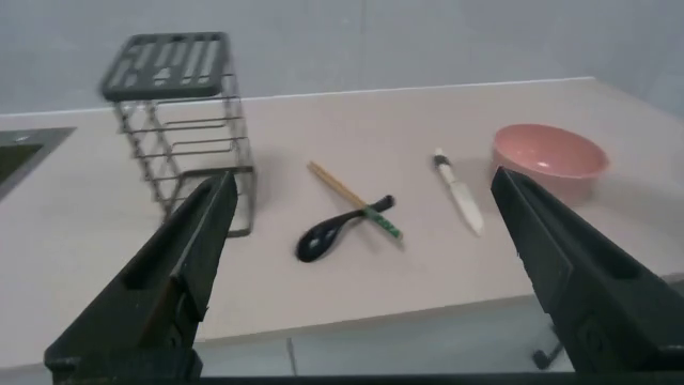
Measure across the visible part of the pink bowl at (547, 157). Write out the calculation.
Physical size ≈ 14.7 cm
Edge pixels: (496, 134), (595, 179)
Size in the image = √((595 - 496)² + (179 - 134)²) = 109 px
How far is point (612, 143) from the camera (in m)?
0.682
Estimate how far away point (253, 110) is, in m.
0.750
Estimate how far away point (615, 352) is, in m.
0.073
